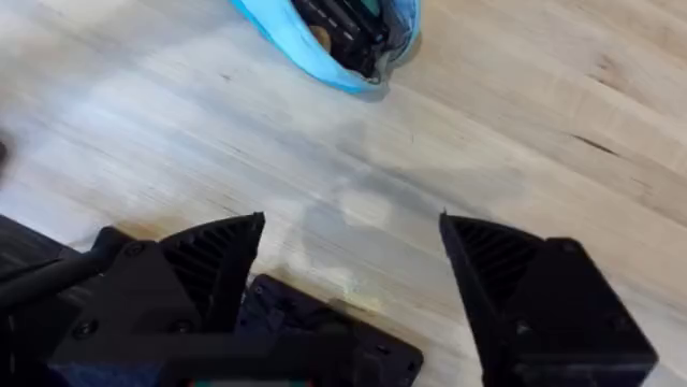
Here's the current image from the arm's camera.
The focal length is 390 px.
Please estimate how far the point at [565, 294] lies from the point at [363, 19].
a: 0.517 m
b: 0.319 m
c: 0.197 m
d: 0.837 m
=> b
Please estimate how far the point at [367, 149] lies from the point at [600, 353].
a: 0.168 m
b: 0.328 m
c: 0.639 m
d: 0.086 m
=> b
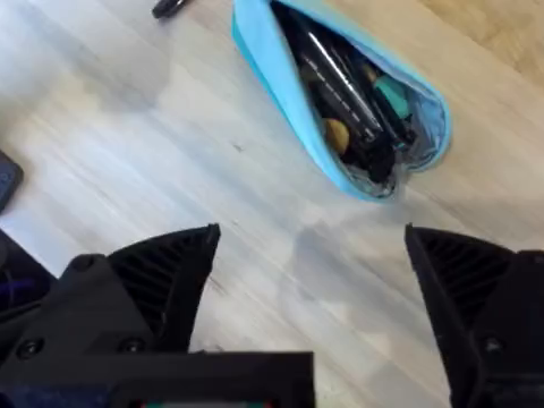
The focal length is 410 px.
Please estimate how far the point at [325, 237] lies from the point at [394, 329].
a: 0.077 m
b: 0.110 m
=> b
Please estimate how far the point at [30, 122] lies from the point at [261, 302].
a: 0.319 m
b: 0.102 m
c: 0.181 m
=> a
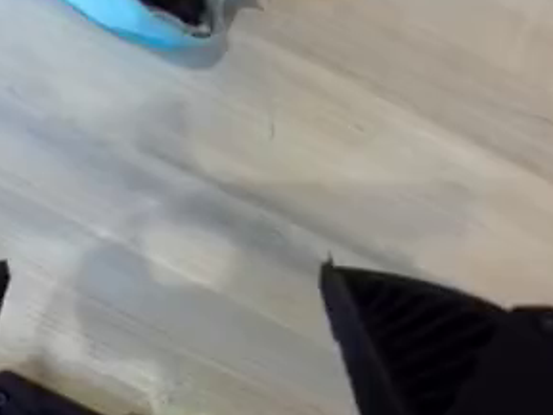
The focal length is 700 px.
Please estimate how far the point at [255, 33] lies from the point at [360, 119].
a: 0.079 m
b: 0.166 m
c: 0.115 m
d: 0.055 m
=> a
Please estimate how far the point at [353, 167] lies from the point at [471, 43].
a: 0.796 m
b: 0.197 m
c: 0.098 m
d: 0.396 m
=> c
